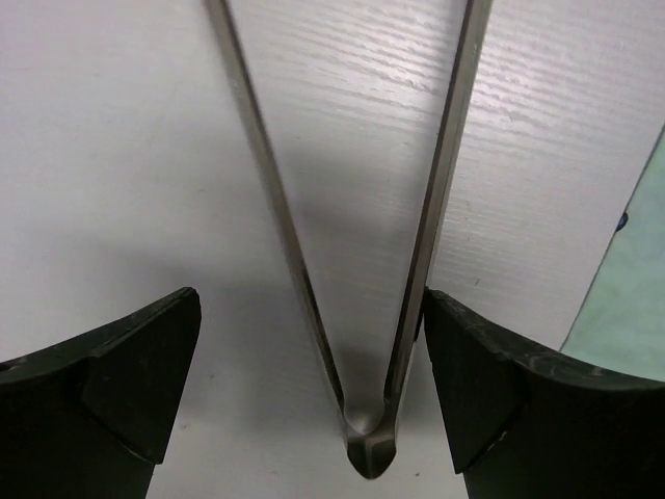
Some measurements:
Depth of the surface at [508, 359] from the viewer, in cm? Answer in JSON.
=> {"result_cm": 8.2}
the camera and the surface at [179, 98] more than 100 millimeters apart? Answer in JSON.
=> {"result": true}
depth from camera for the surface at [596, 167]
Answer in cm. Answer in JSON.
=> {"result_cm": 14.1}
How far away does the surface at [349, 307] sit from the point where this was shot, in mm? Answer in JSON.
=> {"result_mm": 164}
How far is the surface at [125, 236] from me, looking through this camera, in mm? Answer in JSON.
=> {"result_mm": 164}
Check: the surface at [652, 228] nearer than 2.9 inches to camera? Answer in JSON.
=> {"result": false}
